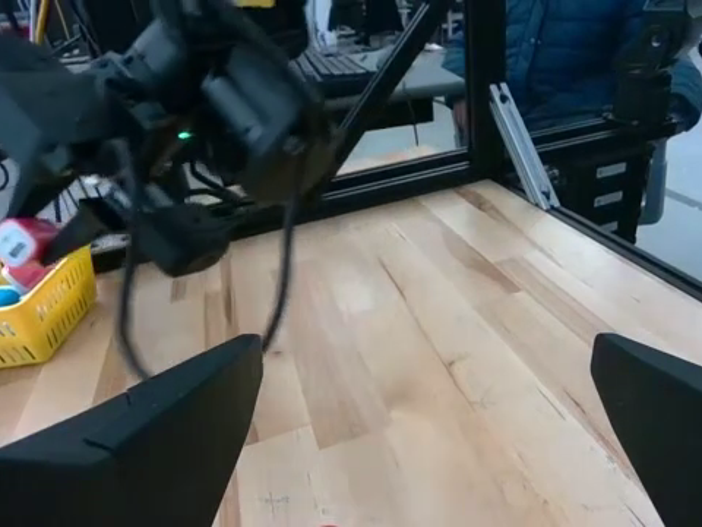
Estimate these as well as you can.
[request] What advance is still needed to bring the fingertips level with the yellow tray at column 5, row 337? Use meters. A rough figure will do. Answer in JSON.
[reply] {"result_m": 0.19}
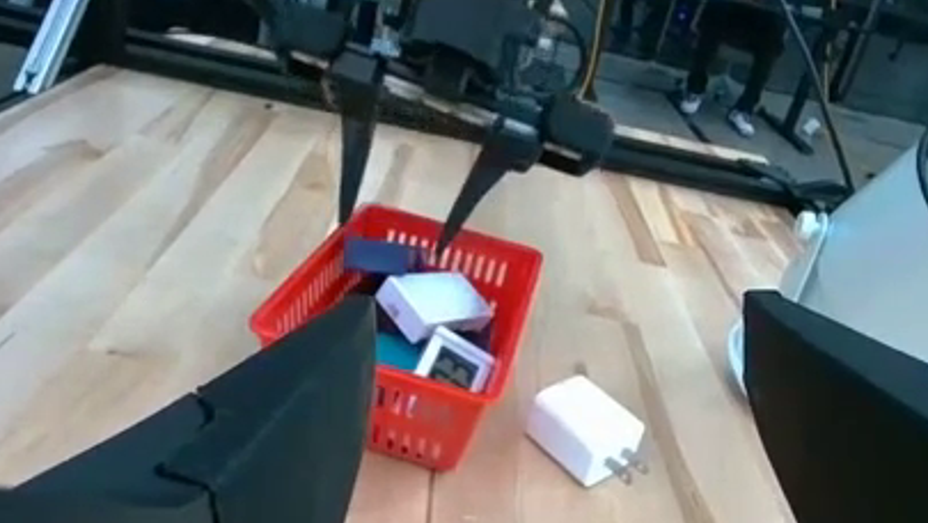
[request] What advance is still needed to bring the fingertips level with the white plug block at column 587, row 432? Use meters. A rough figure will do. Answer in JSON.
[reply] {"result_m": 0.20}
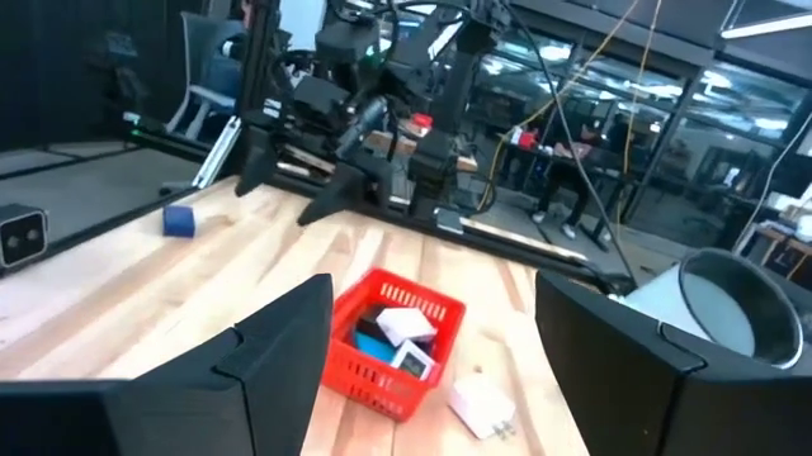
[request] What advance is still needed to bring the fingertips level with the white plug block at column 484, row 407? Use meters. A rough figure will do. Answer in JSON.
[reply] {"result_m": 0.18}
